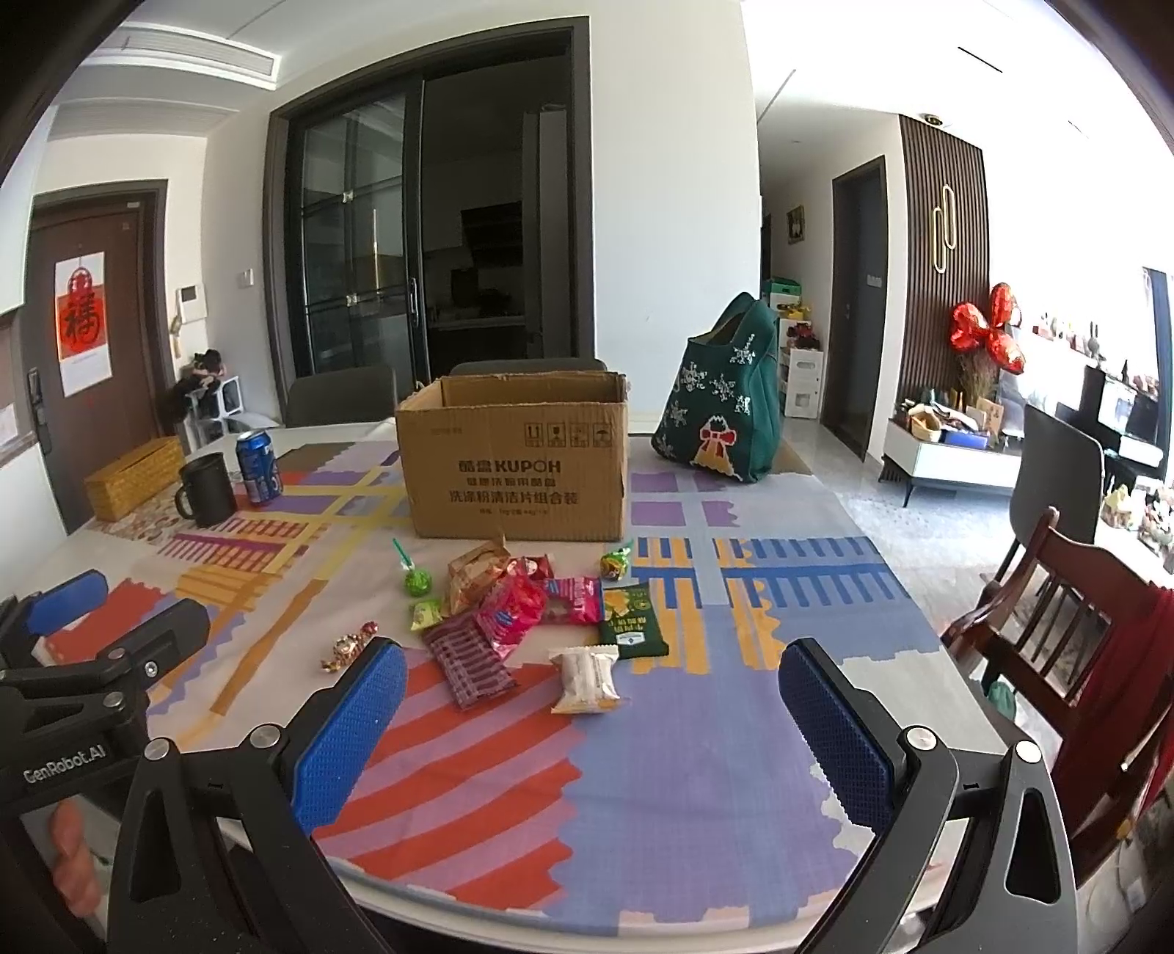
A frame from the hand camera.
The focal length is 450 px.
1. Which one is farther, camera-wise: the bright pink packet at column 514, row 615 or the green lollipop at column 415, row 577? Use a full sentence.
Of the bright pink packet at column 514, row 615 and the green lollipop at column 415, row 577, the one with the larger depth is the green lollipop.
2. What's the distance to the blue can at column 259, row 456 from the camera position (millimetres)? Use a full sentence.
From the viewpoint of this photo, the blue can at column 259, row 456 is 533 mm away.
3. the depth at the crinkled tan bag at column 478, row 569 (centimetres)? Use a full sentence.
The crinkled tan bag at column 478, row 569 lies at roughly 35.8 cm from the camera.
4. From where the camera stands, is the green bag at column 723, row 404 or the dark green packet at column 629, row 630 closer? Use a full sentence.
Weighing the green bag at column 723, row 404 against the dark green packet at column 629, row 630 for camera distance, the nearer is the dark green packet.
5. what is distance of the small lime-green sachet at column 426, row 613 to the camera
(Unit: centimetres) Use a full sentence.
From the lens, the small lime-green sachet at column 426, row 613 is about 34.2 cm away.
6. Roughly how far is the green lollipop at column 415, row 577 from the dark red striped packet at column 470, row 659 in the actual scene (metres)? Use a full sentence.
The 3D distance between the green lollipop at column 415, row 577 and the dark red striped packet at column 470, row 659 comes to 0.111 m.
